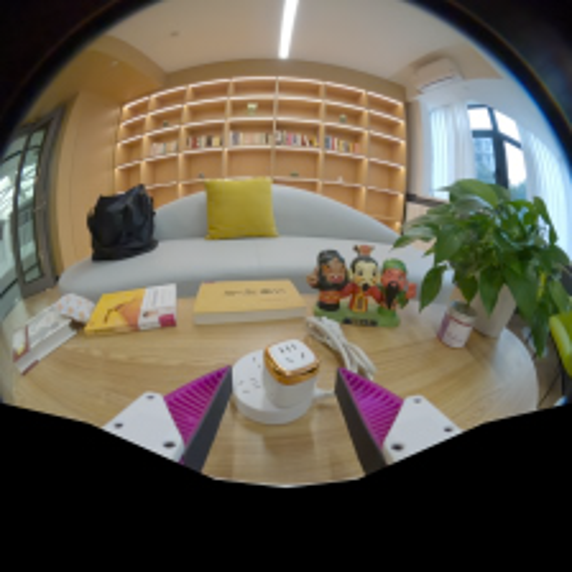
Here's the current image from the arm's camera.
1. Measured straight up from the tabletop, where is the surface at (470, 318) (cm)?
About 6.7 cm.
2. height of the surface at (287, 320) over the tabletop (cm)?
About 0.0 cm.
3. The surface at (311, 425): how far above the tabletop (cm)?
About 0.0 cm.
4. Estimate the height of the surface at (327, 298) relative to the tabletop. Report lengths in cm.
About 3.8 cm.
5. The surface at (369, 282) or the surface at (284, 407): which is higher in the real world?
The surface at (369, 282).
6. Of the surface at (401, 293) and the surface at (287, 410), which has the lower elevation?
The surface at (287, 410).
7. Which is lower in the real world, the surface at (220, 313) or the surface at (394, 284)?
The surface at (220, 313).
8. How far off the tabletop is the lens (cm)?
About 22.4 cm.
